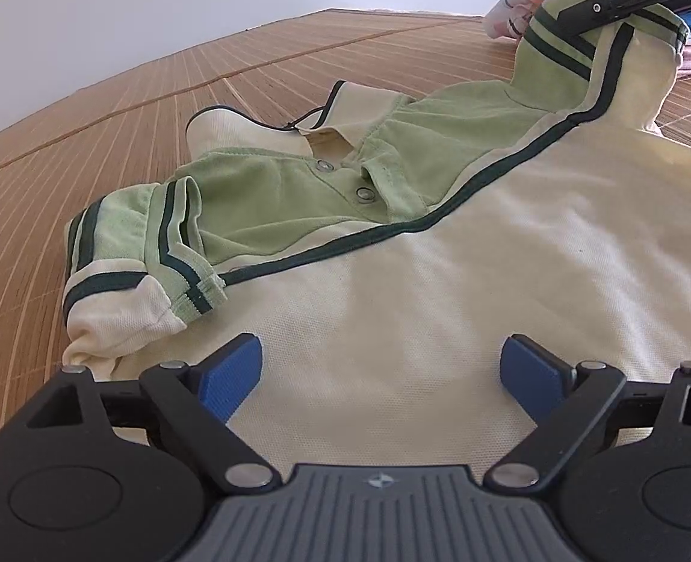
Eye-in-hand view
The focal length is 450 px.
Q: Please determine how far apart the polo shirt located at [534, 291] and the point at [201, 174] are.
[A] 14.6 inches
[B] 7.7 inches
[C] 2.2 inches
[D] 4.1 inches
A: B
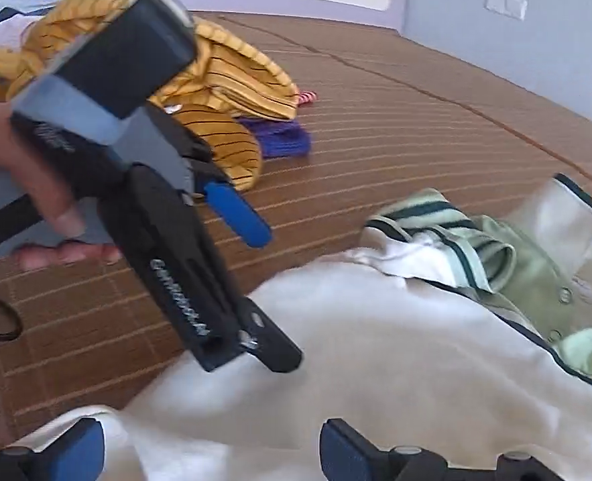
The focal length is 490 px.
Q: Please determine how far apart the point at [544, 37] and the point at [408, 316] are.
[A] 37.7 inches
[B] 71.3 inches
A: B
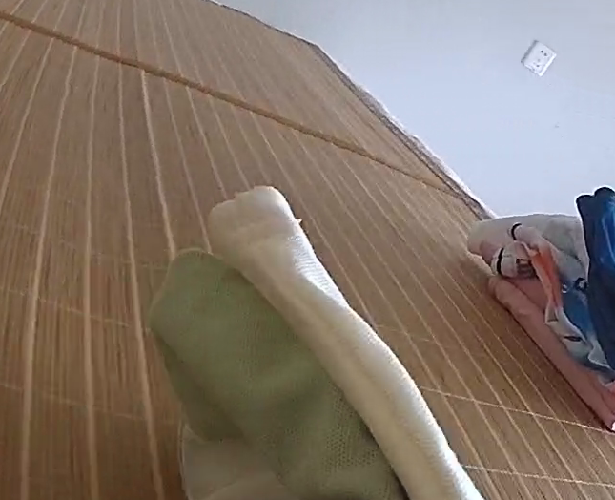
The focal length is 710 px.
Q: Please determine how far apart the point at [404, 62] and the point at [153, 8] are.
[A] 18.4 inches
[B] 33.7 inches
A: B
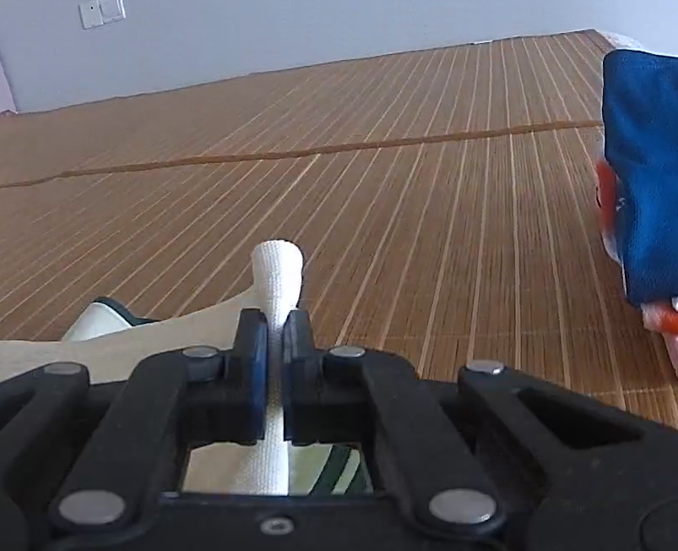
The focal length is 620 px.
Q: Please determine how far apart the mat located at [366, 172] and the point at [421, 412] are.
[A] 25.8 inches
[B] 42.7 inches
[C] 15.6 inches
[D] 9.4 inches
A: A
